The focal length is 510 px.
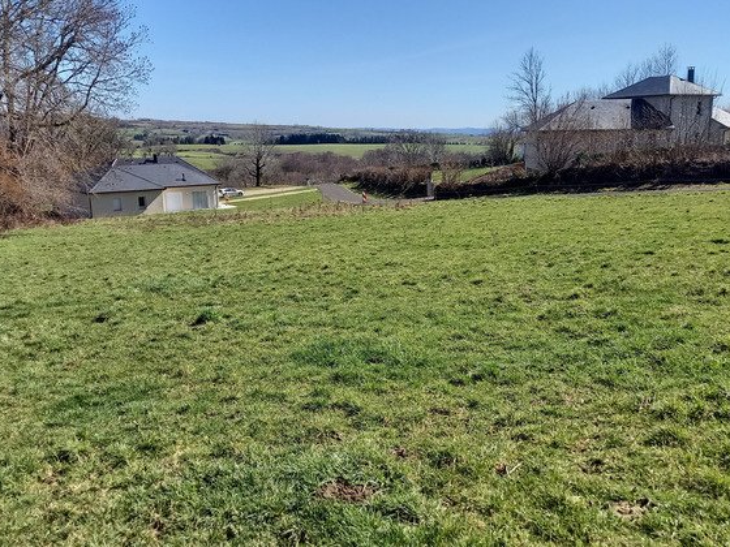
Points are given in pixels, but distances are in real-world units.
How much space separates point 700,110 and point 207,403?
46.9 meters

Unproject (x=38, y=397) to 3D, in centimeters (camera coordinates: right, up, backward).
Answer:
(-322, -123, -522)

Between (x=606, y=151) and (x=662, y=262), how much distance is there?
22.6m

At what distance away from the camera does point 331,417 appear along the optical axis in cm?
438

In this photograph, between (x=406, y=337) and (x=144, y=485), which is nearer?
(x=144, y=485)

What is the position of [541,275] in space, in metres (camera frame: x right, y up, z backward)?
(3.02, -0.03, -8.46)

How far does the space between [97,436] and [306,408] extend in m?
1.70

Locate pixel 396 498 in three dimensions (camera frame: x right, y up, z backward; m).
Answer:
(0.20, -1.39, -3.12)

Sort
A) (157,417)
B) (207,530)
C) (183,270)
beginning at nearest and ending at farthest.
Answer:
(207,530)
(157,417)
(183,270)

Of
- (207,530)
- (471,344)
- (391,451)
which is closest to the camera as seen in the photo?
(207,530)

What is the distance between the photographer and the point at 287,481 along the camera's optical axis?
341cm

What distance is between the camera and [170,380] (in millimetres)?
5484

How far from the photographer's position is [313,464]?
3568mm

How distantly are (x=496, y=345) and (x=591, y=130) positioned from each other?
28.1 metres

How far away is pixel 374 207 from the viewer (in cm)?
2406

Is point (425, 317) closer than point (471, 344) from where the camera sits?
No

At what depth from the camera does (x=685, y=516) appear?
2.66 metres

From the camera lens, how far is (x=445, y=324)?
21.6 feet

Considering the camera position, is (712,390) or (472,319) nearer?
(712,390)

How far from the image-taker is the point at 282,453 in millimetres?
3782

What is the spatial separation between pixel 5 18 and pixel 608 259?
13588 millimetres

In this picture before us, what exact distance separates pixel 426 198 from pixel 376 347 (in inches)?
1003

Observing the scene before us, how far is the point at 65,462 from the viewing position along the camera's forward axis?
390 cm
